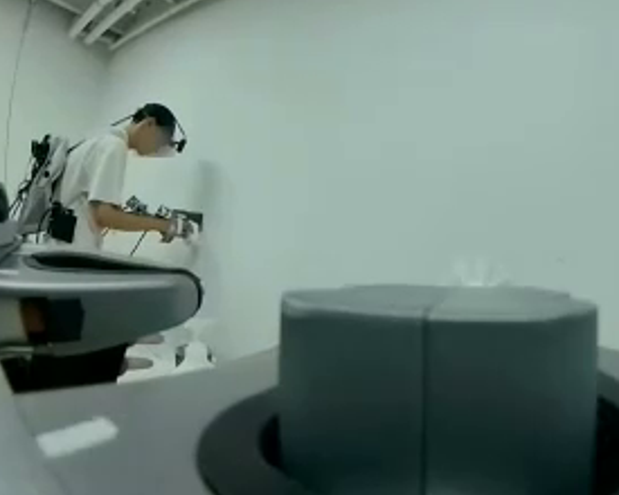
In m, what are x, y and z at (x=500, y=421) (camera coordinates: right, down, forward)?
(0.036, 0.039, 0.063)

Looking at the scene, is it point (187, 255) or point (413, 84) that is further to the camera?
point (187, 255)

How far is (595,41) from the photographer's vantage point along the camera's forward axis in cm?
65.1

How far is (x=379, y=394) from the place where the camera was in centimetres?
7.1

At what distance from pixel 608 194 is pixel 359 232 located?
85.5cm

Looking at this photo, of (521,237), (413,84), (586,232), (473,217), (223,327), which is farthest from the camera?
(223,327)

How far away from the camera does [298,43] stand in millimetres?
1501

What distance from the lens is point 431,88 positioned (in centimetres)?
104.9

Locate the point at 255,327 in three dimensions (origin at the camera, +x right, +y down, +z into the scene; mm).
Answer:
(-245, 353, 1637)

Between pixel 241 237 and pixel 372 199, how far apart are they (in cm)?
72.7

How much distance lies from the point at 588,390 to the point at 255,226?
1.608 m

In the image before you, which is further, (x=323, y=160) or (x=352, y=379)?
(x=323, y=160)

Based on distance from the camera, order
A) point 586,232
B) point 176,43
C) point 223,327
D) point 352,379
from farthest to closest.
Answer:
point 176,43
point 223,327
point 586,232
point 352,379

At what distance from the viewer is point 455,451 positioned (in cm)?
6.7

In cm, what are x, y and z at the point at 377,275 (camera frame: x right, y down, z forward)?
(22.9, 10.2, 120.8)

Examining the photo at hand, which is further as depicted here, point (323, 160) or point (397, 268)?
point (323, 160)

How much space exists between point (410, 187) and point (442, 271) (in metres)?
0.303

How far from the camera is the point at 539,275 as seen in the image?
32.91 inches

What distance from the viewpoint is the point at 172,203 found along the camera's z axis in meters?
2.154

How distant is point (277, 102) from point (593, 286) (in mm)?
1492

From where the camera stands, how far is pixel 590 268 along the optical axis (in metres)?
0.733

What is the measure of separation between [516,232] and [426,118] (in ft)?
1.665

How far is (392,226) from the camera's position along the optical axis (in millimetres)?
1162
